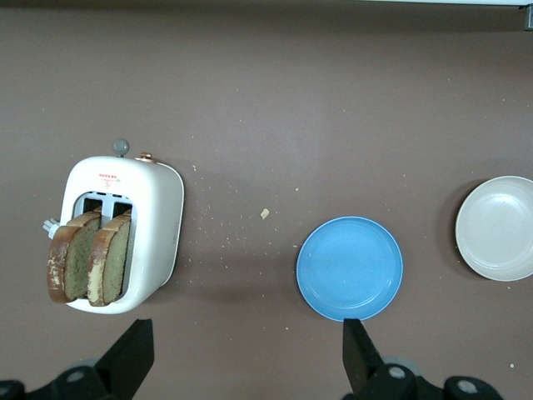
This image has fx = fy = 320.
[request] Suppose the white toaster gets bumped leftward in the photo. Does that move it toward the centre?
[reply] No.
[request] After mirroring the image top-to-bottom, on which side of the gripper, right or left, would the white toaster sit?
[reply] Left.
